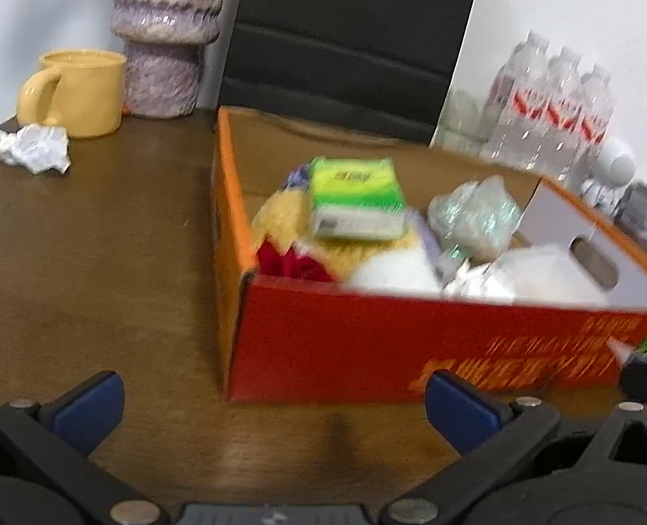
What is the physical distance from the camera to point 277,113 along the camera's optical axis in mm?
520

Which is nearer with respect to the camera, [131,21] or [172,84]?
[131,21]

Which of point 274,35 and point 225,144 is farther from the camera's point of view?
point 274,35

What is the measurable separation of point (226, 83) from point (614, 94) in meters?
0.614

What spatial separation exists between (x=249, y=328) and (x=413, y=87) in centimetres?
42.9

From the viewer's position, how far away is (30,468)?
0.065 meters

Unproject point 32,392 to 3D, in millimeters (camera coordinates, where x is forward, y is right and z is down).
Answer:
(174, -126, 58)

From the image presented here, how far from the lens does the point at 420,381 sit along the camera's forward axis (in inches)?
8.71

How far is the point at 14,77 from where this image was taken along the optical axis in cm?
56.2

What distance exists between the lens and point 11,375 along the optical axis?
6.97 inches

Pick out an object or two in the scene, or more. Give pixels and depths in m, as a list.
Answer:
- black paper bag [355, 18]: 0.477 m
- yellow mug [75, 100]: 0.396 m
- orange-red cardboard box [406, 341]: 0.200 m
- green tissue pack [358, 198]: 0.245 m

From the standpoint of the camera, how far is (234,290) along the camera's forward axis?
0.185m

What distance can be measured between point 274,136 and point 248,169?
3.5 cm

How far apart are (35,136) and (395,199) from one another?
32.8cm

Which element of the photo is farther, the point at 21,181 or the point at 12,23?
the point at 12,23

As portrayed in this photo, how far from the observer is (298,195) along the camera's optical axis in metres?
0.278

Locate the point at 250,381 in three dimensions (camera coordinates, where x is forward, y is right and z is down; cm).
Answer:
(19.7, -3.1, 5.1)

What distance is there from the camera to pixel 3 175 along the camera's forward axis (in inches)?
12.66
